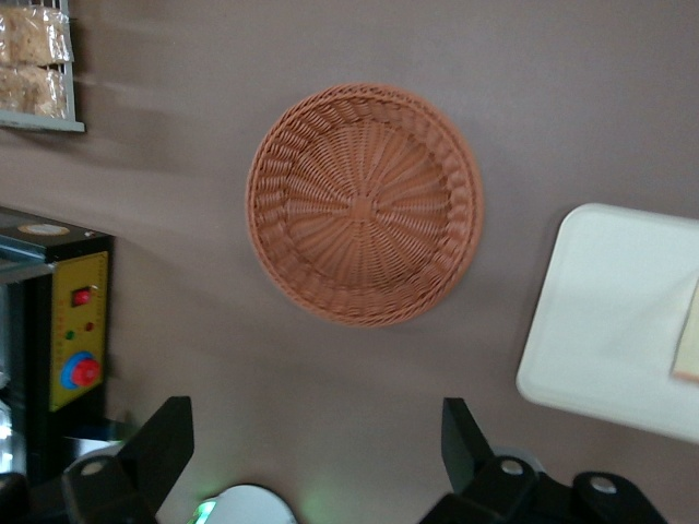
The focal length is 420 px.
> need distance the basket at (363,204) to the tray at (613,317)
Approx. 34.7 cm
> Need depth of the point at (340,358) from the camera.
Approx. 62.2 cm
> I want to know how far the yellow control box at (76,328) is from the camera.
Approx. 61.9 cm
> Work out which of the basket at (363,204) and the point at (384,477) is closer to the camera.
The basket at (363,204)
> Find the depth of the tray at (613,317).
Approx. 53.0 cm
> What distance is the point at (632,103) from the camera at?
Approx. 47.9 cm
> depth from camera for the point at (452,197)
Approx. 51.9 cm
